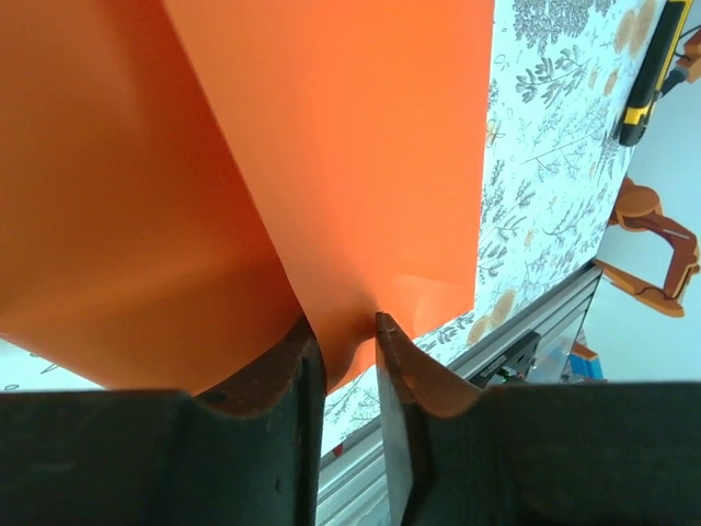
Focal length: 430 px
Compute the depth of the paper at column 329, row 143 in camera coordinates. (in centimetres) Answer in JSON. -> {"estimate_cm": 11.8}
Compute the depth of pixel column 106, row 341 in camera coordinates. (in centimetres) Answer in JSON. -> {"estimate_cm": 12.6}
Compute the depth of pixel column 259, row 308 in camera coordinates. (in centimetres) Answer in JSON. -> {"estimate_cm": 15.0}
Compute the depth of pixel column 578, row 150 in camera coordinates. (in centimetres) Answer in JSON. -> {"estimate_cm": 36.6}
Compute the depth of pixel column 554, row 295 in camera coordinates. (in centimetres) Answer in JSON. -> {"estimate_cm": 48.7}
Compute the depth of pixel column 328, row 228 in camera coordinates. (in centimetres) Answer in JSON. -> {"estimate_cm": 12.6}
